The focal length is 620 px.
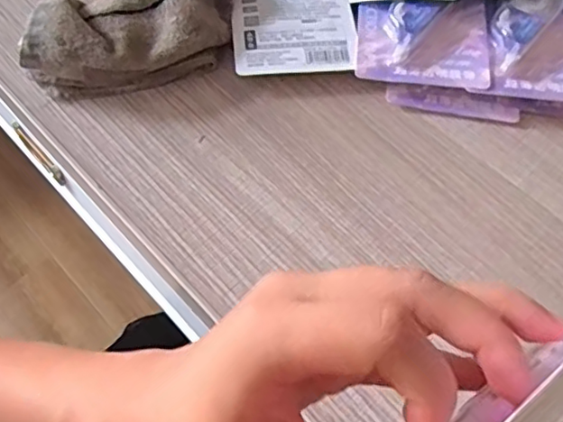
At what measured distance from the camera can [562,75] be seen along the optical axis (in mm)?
463

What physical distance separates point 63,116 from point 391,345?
34.8 cm

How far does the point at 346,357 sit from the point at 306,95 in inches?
12.37

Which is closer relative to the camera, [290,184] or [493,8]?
[290,184]

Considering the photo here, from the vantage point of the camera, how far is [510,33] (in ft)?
1.53

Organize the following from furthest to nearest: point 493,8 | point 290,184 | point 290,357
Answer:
point 493,8, point 290,184, point 290,357

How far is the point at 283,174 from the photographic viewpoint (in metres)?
0.43

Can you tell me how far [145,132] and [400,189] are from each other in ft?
0.60

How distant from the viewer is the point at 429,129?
0.46 m

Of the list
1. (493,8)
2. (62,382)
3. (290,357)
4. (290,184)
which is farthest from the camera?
(493,8)

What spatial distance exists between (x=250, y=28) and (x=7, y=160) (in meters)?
0.98

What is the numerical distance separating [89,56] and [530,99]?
31.9cm

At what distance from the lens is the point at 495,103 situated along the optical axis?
468 millimetres

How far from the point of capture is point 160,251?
392 mm

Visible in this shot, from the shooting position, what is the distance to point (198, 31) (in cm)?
44.5

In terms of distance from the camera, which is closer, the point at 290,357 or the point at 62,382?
the point at 290,357

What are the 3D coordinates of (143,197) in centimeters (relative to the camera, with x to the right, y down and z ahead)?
(-9.5, -1.0, 41.2)

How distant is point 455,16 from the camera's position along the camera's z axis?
47.7 centimetres

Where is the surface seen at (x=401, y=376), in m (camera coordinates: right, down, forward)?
(0.031, 0.043, 0.172)

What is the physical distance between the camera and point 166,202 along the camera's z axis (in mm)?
412

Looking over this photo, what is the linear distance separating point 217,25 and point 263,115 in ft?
0.27

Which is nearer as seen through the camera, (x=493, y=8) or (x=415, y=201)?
(x=415, y=201)

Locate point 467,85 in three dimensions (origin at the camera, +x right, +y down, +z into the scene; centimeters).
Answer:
(13.4, -9.3, 46.0)
